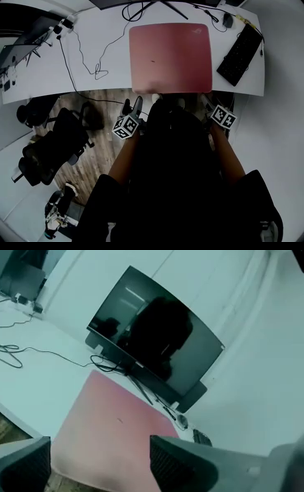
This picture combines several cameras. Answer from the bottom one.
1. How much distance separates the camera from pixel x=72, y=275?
Seen from the camera, pixel x=72, y=275 lies at a depth of 57.7 cm.
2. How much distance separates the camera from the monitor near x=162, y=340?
Seen from the camera, the monitor near x=162, y=340 lies at a depth of 60.8 cm.
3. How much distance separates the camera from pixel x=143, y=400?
Seen from the camera, pixel x=143, y=400 lies at a depth of 58.9 cm.
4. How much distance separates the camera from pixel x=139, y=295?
Seen from the camera, pixel x=139, y=295 lies at a depth of 53.2 cm.
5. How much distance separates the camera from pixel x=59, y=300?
Seen from the camera, pixel x=59, y=300 lies at a depth of 59.3 cm.
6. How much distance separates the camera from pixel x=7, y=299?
Seen from the camera, pixel x=7, y=299 lies at a depth of 35.0 cm.
